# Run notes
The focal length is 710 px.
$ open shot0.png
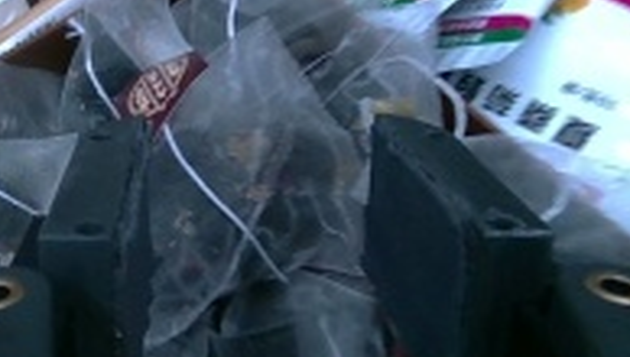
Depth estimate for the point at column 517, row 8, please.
Estimated at 6.5 inches.
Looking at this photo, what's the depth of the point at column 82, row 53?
Looks like 5.7 inches.
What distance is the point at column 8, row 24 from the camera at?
It's about 5.7 inches away.
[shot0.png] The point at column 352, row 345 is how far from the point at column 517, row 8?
Roughly 3.4 inches.
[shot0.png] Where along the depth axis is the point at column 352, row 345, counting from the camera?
Roughly 4.9 inches.
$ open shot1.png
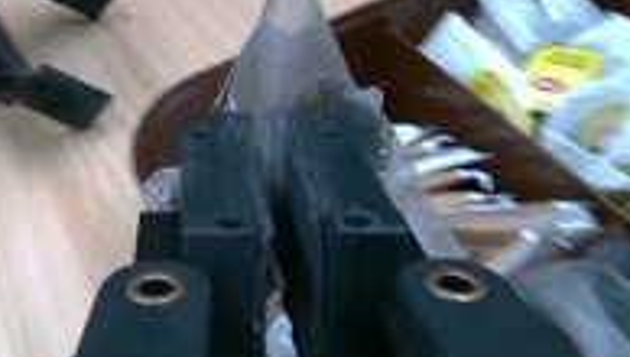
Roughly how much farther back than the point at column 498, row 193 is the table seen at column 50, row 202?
The gap is 1.6 inches.
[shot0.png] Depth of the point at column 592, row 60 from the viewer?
6.6 inches, roughly.
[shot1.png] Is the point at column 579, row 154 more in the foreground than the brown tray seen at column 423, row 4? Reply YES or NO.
YES.
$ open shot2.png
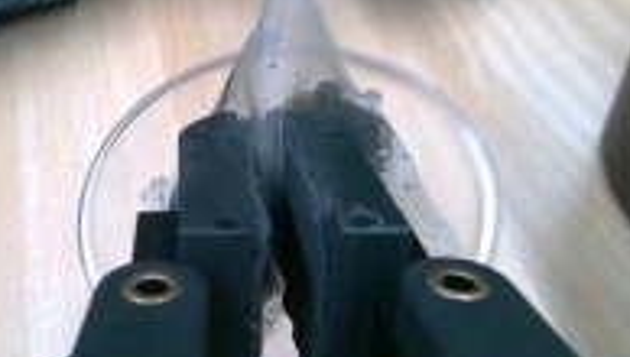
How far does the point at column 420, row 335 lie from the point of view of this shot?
Around 2.7 inches.
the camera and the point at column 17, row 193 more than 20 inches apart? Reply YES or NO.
NO.
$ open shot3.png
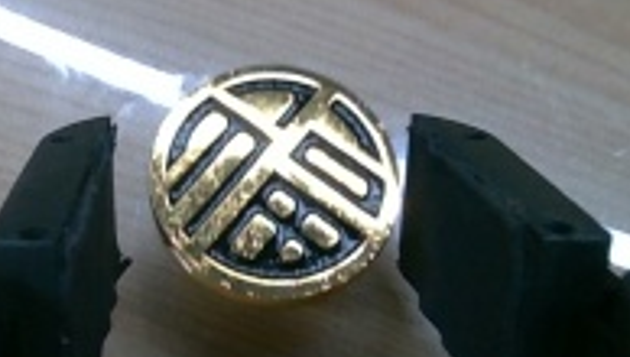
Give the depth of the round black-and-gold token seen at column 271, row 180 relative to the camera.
About 3.3 inches from the camera.
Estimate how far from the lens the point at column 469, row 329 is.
The camera is 3.3 inches from the point at column 469, row 329.
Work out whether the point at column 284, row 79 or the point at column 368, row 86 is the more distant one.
That's the point at column 368, row 86.
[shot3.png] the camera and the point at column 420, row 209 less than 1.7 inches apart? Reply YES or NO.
NO.
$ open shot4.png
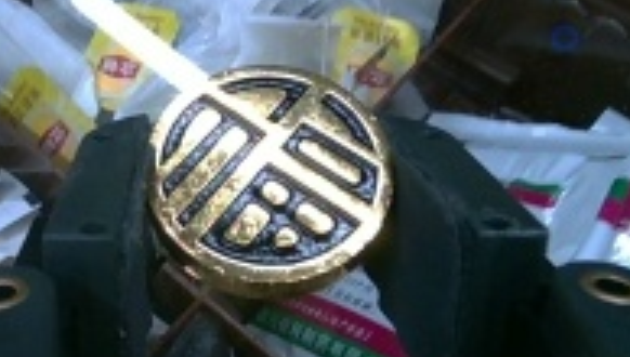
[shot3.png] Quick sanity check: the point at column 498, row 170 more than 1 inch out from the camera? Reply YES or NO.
YES.
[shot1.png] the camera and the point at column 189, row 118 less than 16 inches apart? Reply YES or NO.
YES.
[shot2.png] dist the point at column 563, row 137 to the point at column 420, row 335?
Straight line: 7.3 inches.
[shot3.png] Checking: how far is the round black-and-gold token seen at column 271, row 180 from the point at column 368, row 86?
I get 2.1 inches.
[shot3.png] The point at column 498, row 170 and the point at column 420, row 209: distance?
roughly 0.5 inches
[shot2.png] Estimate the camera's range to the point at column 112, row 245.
Around 8.9 inches.
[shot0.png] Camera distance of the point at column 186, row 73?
I'd say 5.5 inches.
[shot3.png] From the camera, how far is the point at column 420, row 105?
Depth: 5.3 inches.
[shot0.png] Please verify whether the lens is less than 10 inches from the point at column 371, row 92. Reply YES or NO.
YES.
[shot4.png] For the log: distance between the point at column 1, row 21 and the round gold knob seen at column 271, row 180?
About 5.1 inches, straight-line.
